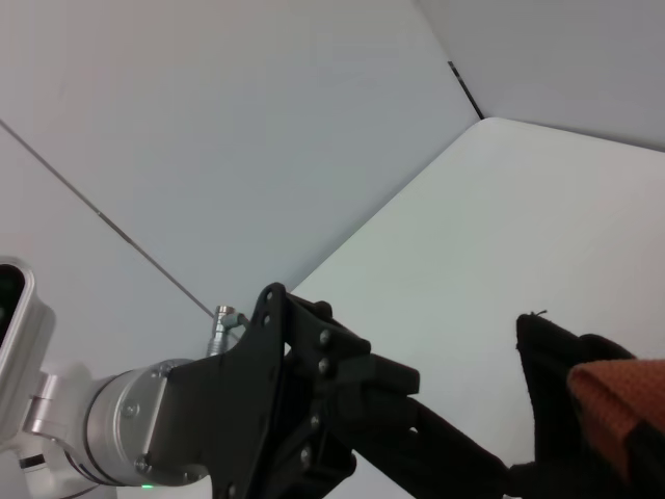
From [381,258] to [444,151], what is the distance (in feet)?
0.68

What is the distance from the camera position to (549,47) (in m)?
0.59

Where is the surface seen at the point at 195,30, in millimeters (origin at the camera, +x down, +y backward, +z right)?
(-224, -644, -146)

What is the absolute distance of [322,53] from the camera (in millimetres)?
707

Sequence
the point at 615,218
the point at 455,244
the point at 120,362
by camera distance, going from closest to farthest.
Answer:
the point at 615,218 → the point at 455,244 → the point at 120,362

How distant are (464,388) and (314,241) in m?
0.34

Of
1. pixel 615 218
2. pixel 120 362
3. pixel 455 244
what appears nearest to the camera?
pixel 615 218

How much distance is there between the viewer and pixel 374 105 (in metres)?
0.75

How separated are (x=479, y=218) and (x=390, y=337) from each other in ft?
0.50

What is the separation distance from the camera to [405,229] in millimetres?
697

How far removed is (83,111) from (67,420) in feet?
1.55

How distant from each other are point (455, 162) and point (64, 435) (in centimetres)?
58.3

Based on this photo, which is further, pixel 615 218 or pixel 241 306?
pixel 241 306

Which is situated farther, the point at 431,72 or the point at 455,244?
the point at 431,72

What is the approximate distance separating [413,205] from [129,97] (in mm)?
325

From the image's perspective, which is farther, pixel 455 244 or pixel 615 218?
pixel 455 244

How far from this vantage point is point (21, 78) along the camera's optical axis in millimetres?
597

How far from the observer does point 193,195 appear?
27.62 inches

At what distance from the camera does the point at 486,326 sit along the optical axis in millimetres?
522

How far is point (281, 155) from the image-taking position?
2.380 feet

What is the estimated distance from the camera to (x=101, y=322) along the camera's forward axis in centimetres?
70.5

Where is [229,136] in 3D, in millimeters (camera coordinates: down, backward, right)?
(-126, -694, -122)

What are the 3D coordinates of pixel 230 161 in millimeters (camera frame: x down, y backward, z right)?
(-100, -704, -122)
